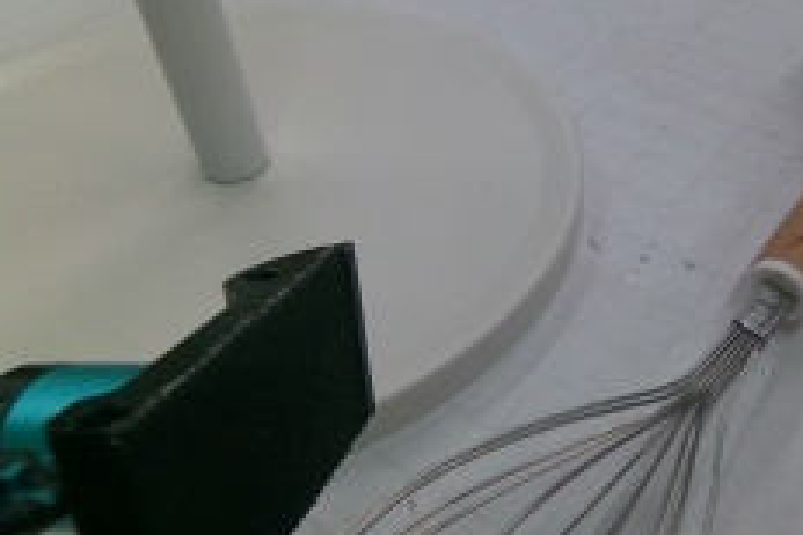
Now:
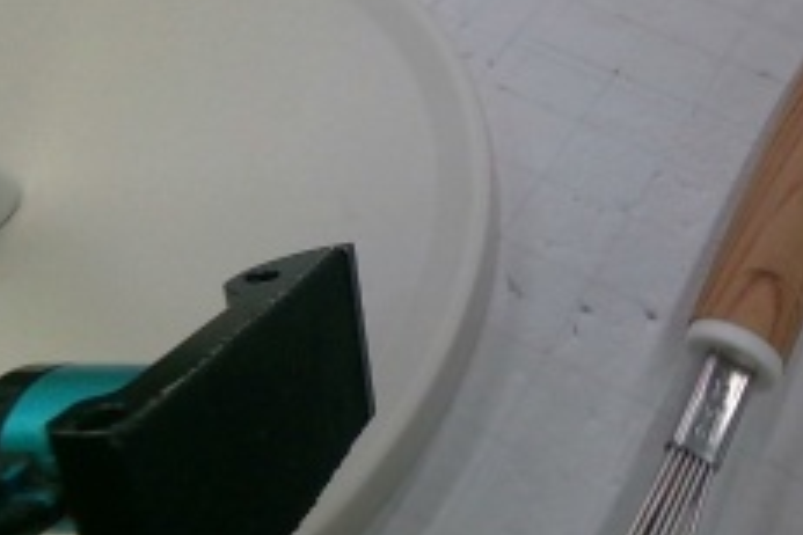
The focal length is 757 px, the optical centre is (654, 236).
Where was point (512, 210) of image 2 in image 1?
[591, 200]
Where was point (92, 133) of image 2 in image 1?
[313, 130]
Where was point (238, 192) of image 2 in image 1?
[410, 167]
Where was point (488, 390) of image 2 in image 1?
[575, 298]
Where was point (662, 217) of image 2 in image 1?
[697, 211]
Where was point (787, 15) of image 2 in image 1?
[788, 103]
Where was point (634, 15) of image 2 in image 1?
[678, 96]
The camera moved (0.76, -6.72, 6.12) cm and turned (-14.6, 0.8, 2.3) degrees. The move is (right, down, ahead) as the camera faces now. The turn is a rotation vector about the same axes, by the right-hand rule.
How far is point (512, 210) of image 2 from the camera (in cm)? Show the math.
Same point in image 1: (591, 200)
Lens distortion: small
Without the rotation = (591, 200) rotated by (14.6, -0.8, -2.3) degrees = (572, 3)
Shift in y = 3 - 210 = -207 px
Pixels from centre = 3 - 236 = -233 px
Depth = (focal length * move down - pixels from centre * move ahead) / shift = (757 * (-6.72) - (-233) * 6.12) / (-207) = (-5087.04 - (-1425.96)) / (-207) = -3661.08 / (-207) = 17.7 cm
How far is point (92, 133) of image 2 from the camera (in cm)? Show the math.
Same point in image 1: (313, 130)
Lens distortion: small
Without the rotation = (313, 130) rotated by (14.6, -0.8, -2.3) degrees = (267, -64)
Shift in y = -64 - 133 = -197 px
Pixels from centre = -64 - 236 = -300 px
Depth = (focal length * move down - pixels from centre * move ahead) / shift = (757 * (-6.72) - (-300) * 6.12) / (-197) = (-5087.04 - (-1836)) / (-197) = -3251.04 / (-197) = 16.5 cm
